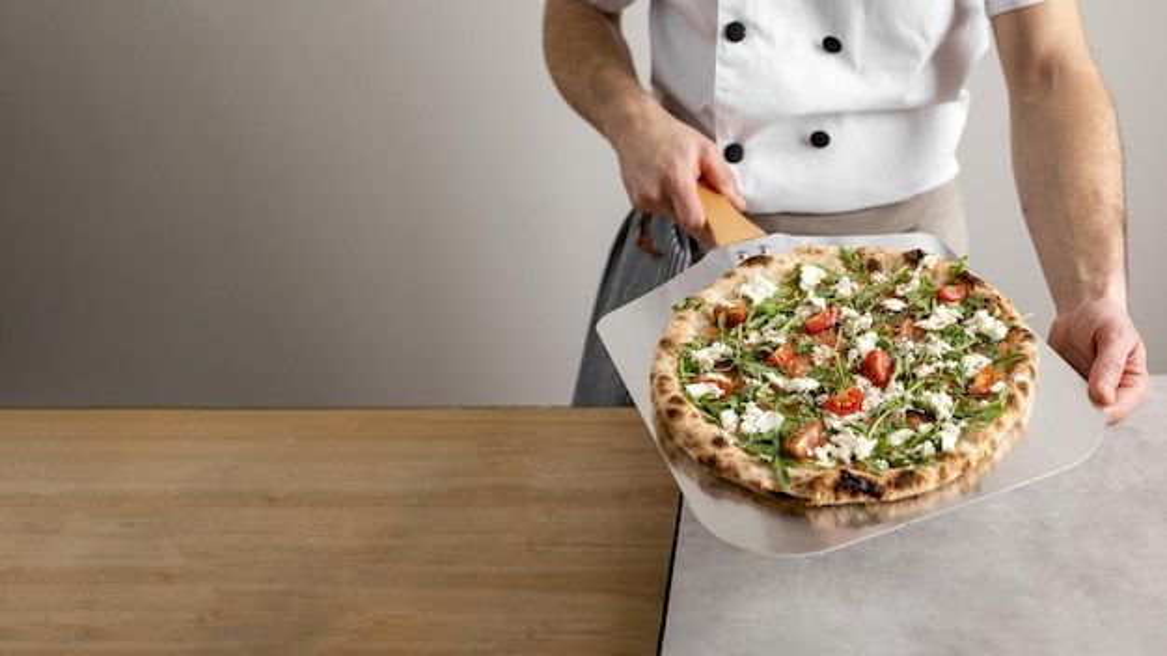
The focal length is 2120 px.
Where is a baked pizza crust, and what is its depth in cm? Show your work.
Pixel: (811, 474)
Opposite edges: (651, 396), (1031, 396)
Size in pixels = 1031 - 651 = 380 px
Actual size: about 29.1 cm
Distance from the camera = focal length * actual size / size in pixels = 2120 * 29.1 / 380 = 162.3 cm
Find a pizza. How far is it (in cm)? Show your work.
Pixel: (845, 373)
Opposite edges: (651, 381), (1035, 366)
Size in pixels = sqrt((1035 - 651)^2 + (381 - 366)^2) = 384 px
Actual size: about 31.2 cm
Distance from the camera = focal length * actual size / size in pixels = 2120 * 31.2 / 384 = 172.2 cm
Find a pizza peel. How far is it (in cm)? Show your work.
Pixel: (836, 526)
Opposite edges: (601, 340), (1078, 463)
Size in pixels = sqrt((1078 - 601)^2 + (463 - 340)^2) = 493 px
Actual size: about 37.6 cm
Distance from the camera = focal length * actual size / size in pixels = 2120 * 37.6 / 493 = 161.7 cm
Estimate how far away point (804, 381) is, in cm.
170.4
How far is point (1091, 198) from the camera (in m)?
1.915
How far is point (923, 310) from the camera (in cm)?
180.4
